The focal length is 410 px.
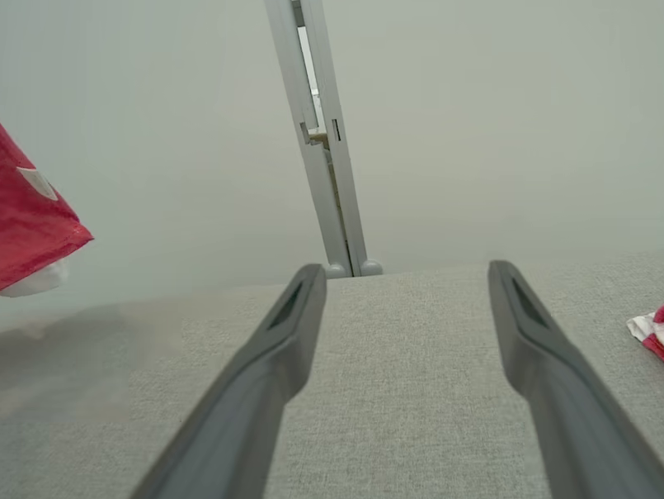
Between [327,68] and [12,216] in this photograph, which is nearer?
[12,216]

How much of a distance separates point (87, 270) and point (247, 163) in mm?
440

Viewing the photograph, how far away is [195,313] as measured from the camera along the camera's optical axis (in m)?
0.45

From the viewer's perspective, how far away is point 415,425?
24.9cm

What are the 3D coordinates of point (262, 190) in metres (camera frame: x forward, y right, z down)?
(0.743, -0.120, -0.105)

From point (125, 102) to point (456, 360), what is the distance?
694 mm

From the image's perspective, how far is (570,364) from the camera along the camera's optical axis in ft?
0.23

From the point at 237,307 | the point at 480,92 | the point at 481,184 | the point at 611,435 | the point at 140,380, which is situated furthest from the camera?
the point at 481,184

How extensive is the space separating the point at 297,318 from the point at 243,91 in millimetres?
653

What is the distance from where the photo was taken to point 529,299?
0.09 m

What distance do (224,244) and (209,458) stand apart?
0.77m

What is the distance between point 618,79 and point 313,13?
468mm

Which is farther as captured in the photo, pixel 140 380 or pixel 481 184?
pixel 481 184

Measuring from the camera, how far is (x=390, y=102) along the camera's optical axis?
631mm

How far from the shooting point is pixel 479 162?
64.0cm

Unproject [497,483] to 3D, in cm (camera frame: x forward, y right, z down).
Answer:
(20.4, 8.7, 12.4)

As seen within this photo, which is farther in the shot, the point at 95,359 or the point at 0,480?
the point at 95,359

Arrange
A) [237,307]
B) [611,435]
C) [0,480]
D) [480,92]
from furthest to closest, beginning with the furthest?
[480,92]
[237,307]
[0,480]
[611,435]

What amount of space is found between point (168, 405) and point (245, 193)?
485mm

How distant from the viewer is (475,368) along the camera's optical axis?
0.28 metres

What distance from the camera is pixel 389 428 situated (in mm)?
252

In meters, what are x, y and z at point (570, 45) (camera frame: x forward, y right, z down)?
(0.540, 0.347, -0.299)

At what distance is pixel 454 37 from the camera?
0.57 meters
